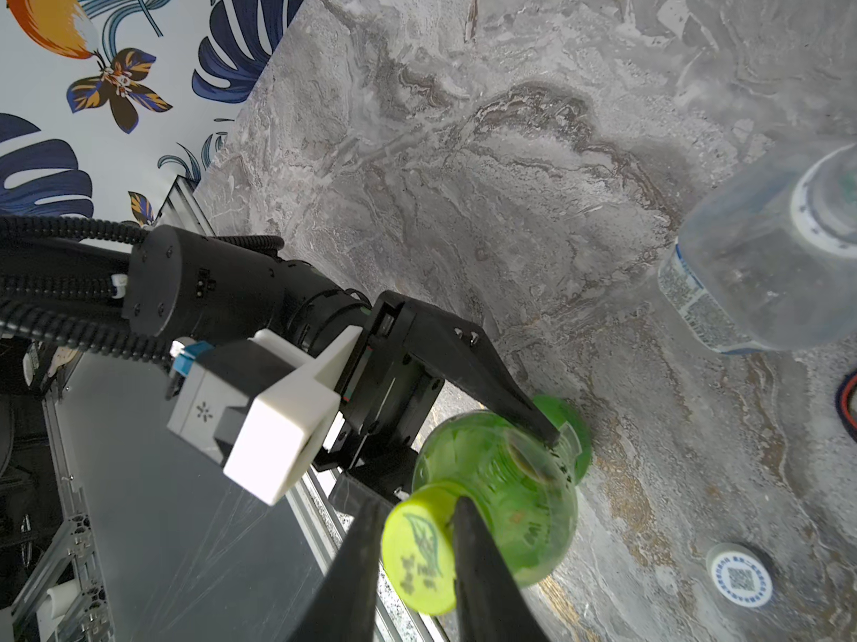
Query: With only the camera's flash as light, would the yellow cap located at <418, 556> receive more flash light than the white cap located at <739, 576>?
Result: yes
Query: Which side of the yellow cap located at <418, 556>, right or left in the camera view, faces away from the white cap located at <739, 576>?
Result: left
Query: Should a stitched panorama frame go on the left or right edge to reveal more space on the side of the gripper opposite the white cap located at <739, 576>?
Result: left
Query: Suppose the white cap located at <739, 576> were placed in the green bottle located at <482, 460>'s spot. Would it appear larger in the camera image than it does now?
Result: yes
